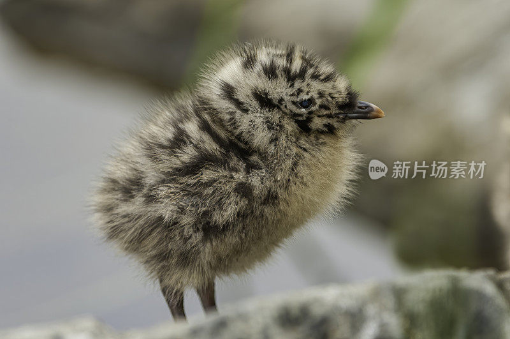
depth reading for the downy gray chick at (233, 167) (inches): 15
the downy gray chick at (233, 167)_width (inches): 3
